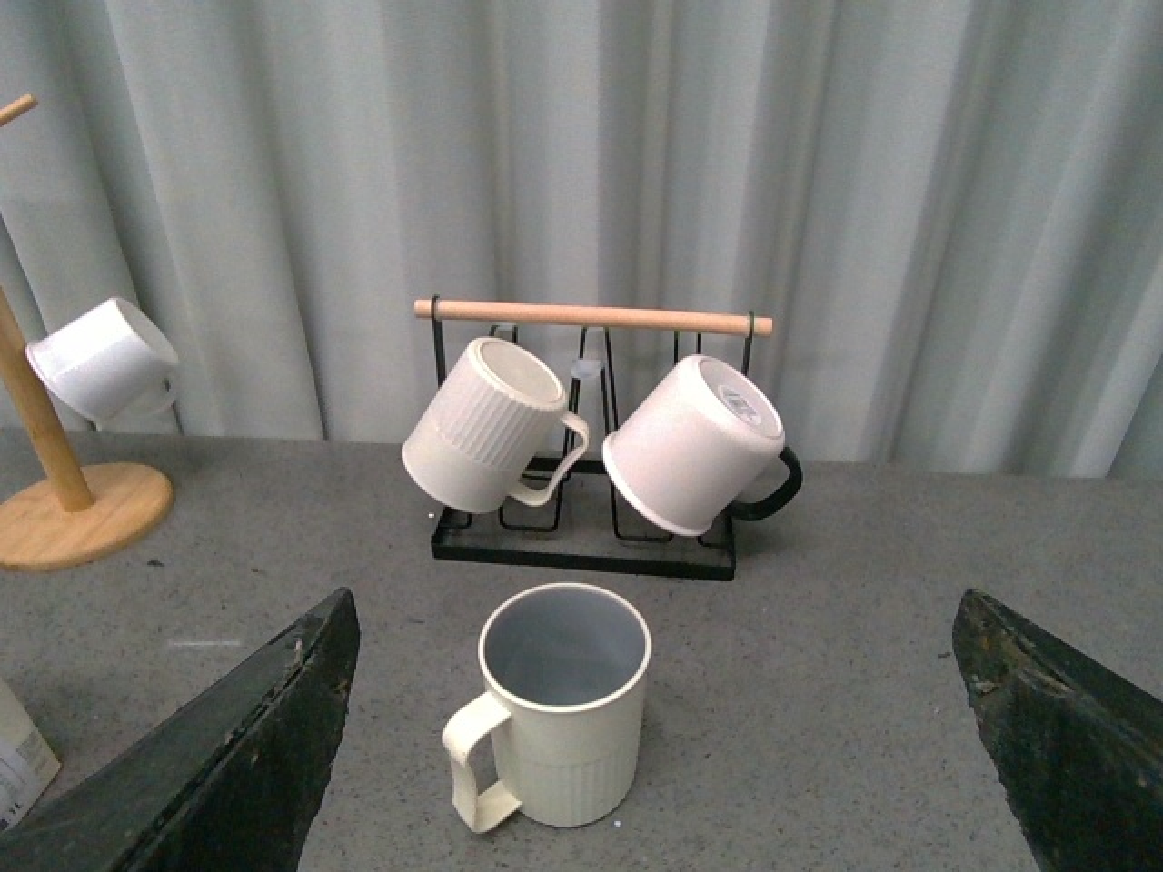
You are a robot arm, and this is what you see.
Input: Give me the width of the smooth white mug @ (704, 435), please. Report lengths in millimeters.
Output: 111
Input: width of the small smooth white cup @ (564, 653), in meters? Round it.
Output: 0.08
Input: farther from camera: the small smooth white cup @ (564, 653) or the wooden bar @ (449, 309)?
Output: wooden bar
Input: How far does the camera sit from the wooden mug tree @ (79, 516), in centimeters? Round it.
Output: 57
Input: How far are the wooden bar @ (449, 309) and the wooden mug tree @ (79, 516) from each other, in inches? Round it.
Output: 14
